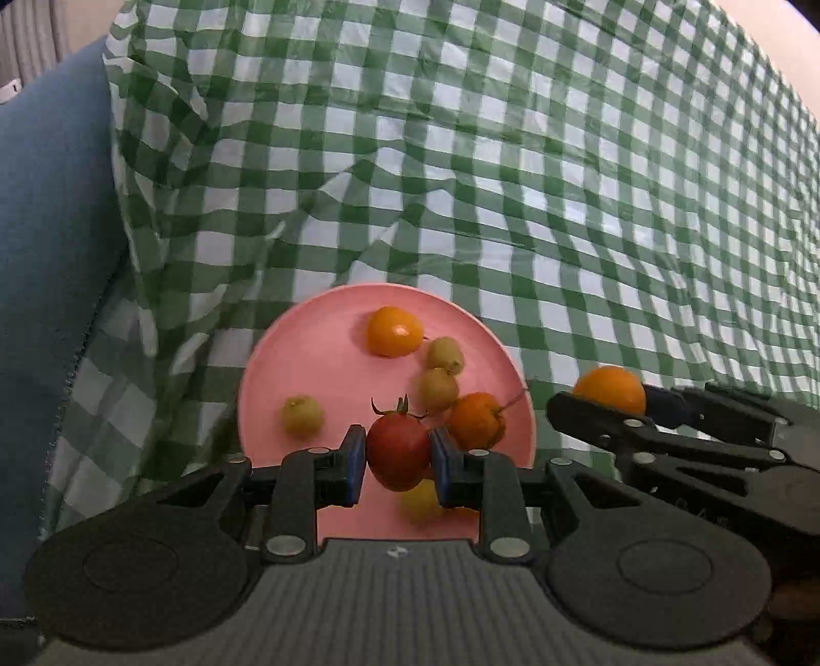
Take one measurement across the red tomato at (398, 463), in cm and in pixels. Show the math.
Actual size ≈ 3.0 cm
Edges: (398, 413), (398, 492)
Apparent size = 492 - 413 = 79 px
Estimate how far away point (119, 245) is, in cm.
22.9
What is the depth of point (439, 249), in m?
0.352
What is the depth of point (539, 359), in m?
0.318
